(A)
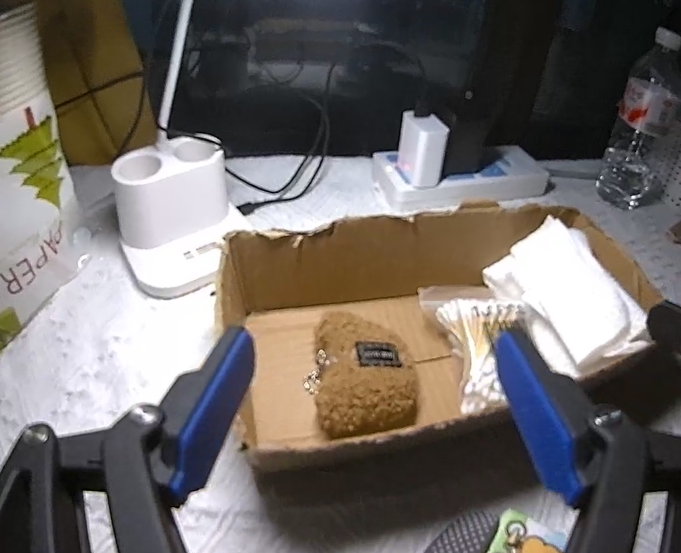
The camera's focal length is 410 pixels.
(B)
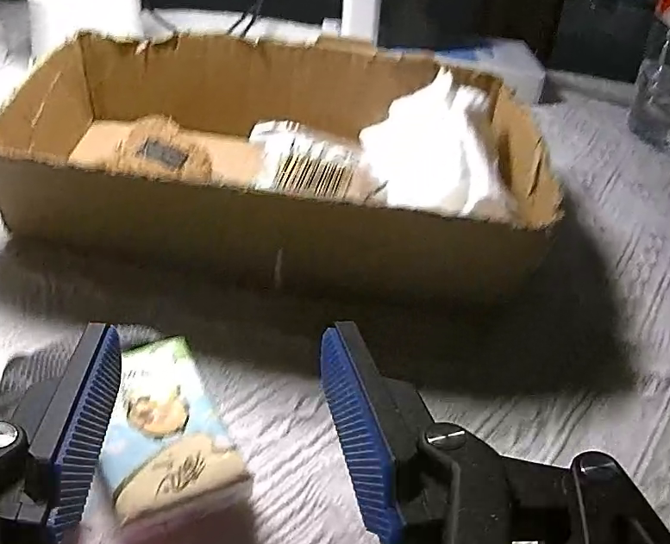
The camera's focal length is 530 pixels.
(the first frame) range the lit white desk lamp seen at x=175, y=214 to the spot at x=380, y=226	155 millimeters
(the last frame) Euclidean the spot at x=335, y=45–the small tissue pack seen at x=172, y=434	221 millimeters
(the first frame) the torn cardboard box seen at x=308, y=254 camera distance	244 millimeters
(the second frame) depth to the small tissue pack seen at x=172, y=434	165 millimeters
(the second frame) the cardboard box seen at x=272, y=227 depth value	209 millimeters
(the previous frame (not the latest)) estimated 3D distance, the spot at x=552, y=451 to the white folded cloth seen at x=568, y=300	184 millimeters
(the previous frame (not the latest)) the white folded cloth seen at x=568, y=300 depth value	228 millimeters
